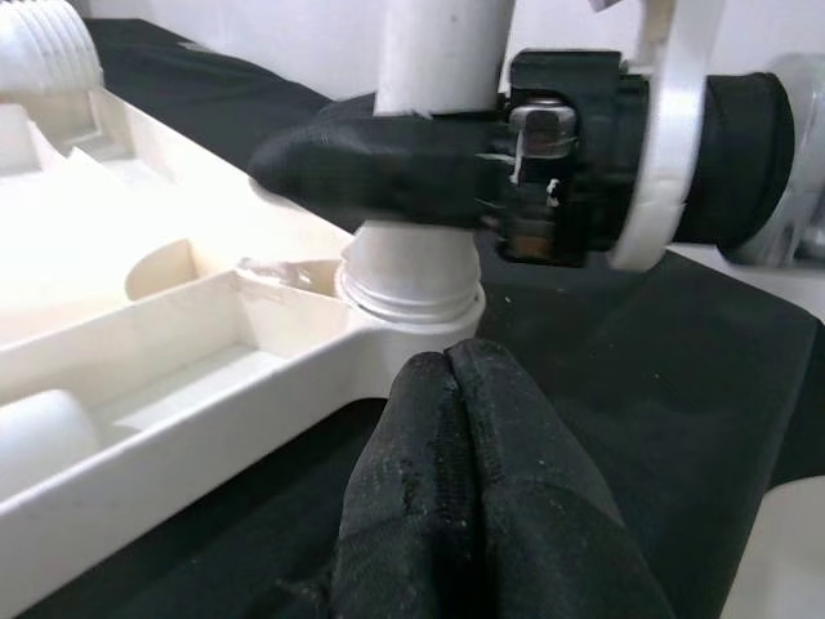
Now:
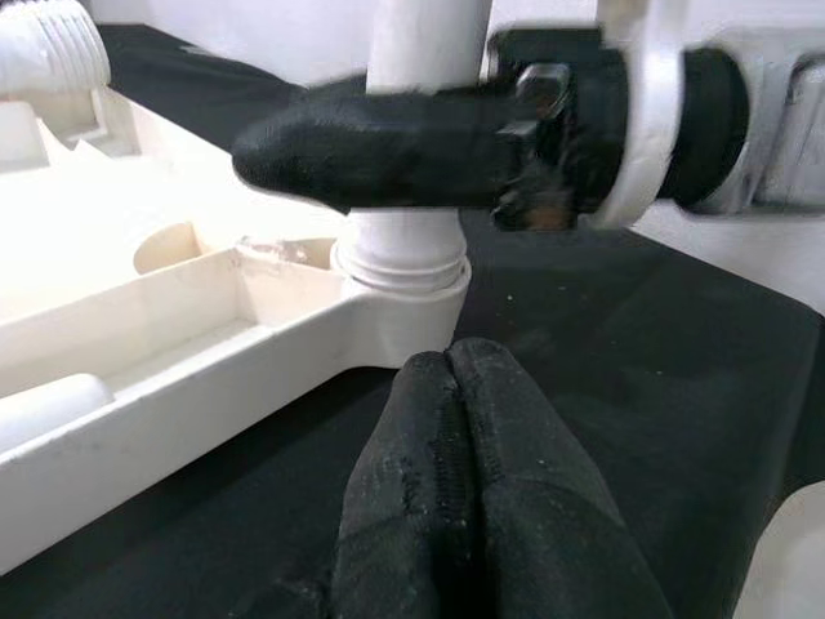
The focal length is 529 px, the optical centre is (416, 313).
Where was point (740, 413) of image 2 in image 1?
[760, 449]
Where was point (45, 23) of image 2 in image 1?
[38, 21]
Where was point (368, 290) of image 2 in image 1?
[375, 321]
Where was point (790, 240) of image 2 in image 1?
hidden
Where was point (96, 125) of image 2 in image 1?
[91, 127]
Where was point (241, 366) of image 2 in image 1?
[240, 407]
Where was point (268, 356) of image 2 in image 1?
[269, 394]
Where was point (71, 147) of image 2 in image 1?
[65, 154]
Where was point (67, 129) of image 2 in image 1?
[61, 133]
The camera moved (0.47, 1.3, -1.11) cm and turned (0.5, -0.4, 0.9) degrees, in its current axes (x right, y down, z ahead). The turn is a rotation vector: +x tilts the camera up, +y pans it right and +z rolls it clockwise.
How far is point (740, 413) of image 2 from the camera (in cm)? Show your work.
Same point in image 1: (760, 449)
Lens distortion: small
With the camera's turn undone = (760, 449) rotated by (-0.5, 0.4, -0.9) degrees = (768, 449)
Shift in y = 449 - 413 = 36 px
Pixels from centre = 449 - 313 = 136 px
Depth = (focal length * move down - pixels from centre * move ahead) / shift = (529 * 1.3 - 136 * (-1.11)) / 36 = (687.7 - (-150.96)) / 36 = 838.66 / 36 = 23.3 cm
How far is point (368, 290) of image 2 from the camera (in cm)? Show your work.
Same point in image 1: (375, 321)
Lens distortion: small
With the camera's turn undone = (375, 321) rotated by (-0.5, 0.4, -0.9) degrees = (379, 326)
Shift in y = 326 - 290 = 36 px
Pixels from centre = 326 - 313 = 13 px
Depth = (focal length * move down - pixels from centre * move ahead) / shift = (529 * 1.3 - 13 * (-1.11)) / 36 = (687.7 - (-14.43)) / 36 = 702.13 / 36 = 19.5 cm
